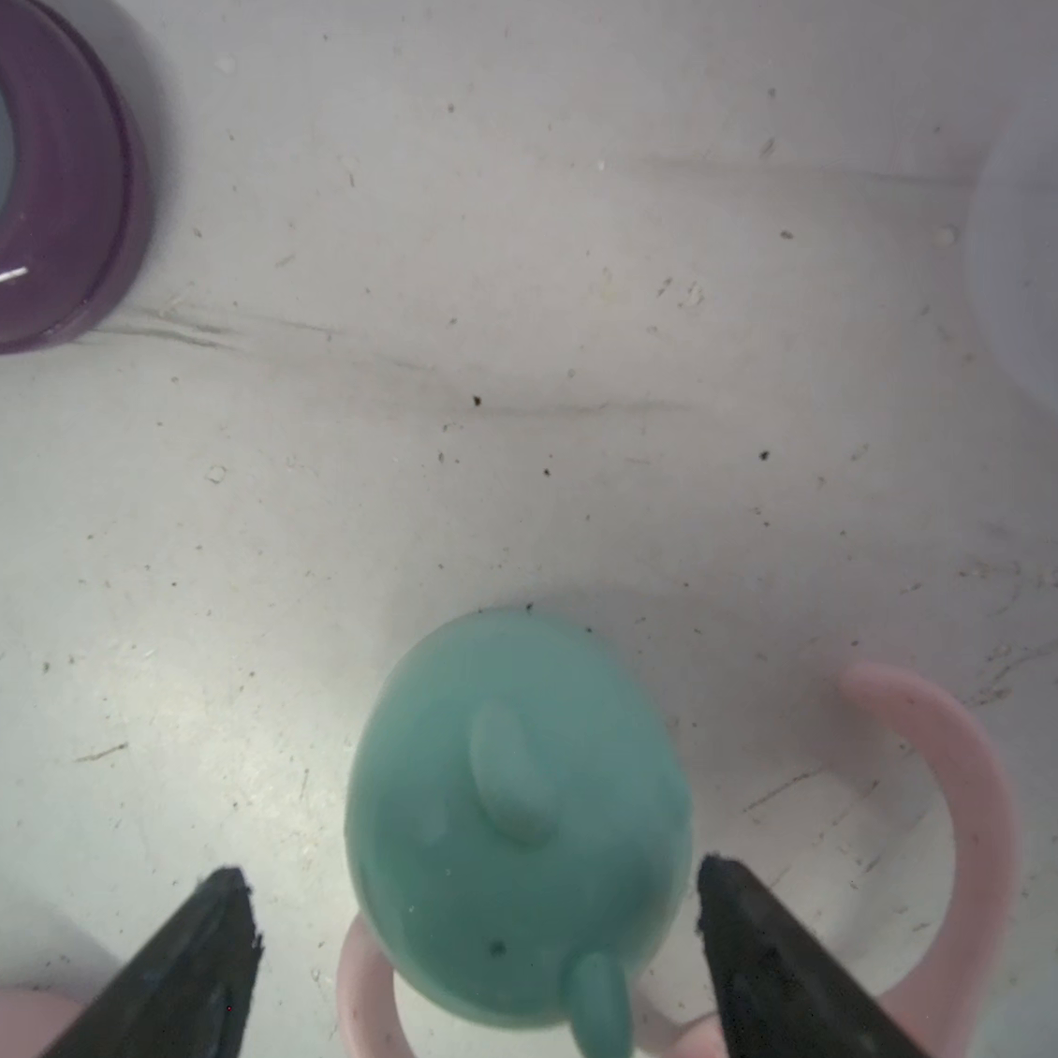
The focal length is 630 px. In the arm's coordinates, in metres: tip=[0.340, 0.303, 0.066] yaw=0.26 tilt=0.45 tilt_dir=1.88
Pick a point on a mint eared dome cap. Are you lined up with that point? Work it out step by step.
Mint eared dome cap: pixel (518, 819)
Spot straight below the gripper: (475, 900)
Error right in the picture ≈ 0.007 m
Error up in the picture ≈ 0.014 m
Picture right, in the arm's axes = (cos(yaw), sin(yaw)) = (cos(0.26), sin(0.26)) = (0.966, 0.257)
Picture up, in the arm's axes = (-sin(yaw), cos(yaw)) = (-0.257, 0.966)
Move = error right × picture right + error up × picture up = 0.007 × (0.966, 0.257) + 0.014 × (-0.257, 0.966) = (0.003, 0.015) m
Goal = tip + move = (0.340, 0.303) + (0.003, 0.015) = (0.343, 0.318) m
Length of the move = √(0.003² + 0.015²) = 0.015 m
Lined up (within 0.02 m)? 0.015 < 0.02, so yes
